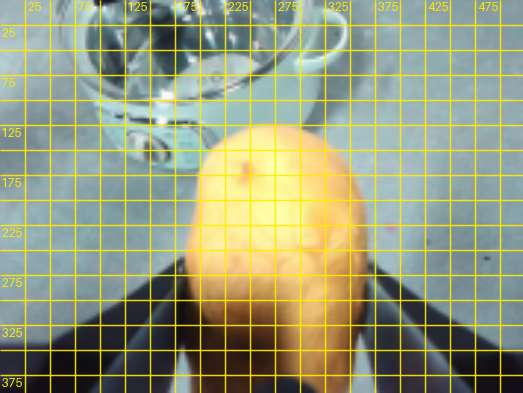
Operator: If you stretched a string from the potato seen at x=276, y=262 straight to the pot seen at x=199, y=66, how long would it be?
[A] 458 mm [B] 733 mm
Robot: [A]
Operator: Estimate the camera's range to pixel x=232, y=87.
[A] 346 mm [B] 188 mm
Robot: [A]
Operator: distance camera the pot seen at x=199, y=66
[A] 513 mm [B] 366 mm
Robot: [A]
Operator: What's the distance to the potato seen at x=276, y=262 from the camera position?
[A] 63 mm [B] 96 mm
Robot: [B]
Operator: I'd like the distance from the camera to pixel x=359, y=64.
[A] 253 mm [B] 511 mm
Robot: [B]
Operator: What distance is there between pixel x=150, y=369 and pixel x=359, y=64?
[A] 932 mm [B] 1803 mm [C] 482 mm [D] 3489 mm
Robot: [C]
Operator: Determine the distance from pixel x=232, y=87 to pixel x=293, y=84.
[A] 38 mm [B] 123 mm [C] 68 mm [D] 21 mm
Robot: [C]
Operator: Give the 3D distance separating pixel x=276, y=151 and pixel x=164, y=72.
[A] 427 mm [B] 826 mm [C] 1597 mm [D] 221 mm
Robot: [A]
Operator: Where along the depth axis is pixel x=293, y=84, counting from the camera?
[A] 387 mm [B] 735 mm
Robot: [A]
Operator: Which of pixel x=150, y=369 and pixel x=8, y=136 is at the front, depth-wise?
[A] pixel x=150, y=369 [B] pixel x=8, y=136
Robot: [A]
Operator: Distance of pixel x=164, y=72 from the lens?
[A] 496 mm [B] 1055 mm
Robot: [A]
